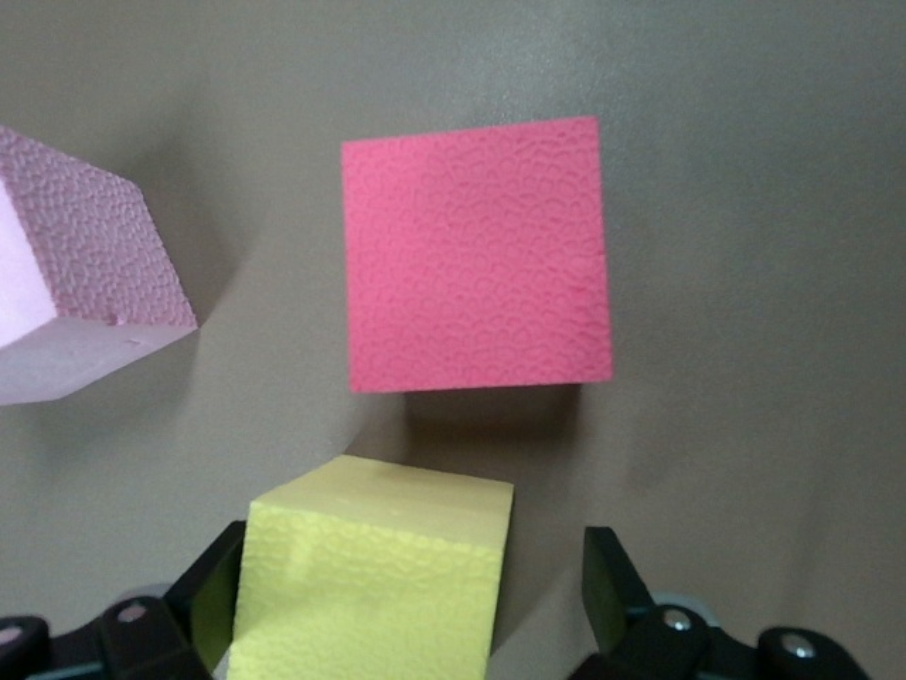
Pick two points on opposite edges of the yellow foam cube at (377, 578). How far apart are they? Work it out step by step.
True size ≈ 5.9 cm
Opposite edges: (242, 561), (497, 593)
Apparent size = √((497 − 242)² + (593 − 561)²) = 257 px
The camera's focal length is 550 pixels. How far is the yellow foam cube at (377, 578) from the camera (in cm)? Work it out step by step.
Distance = focal length × true size ÷ apparent size = 550 × 5.9 ÷ 257 = 12.6 cm
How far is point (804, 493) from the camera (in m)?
0.169
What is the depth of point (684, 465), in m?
0.174
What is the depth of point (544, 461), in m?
0.180
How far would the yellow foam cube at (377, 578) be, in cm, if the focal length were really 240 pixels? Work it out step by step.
Distance = focal length × true size ÷ apparent size = 240 × 5.9 ÷ 257 = 5.5 cm
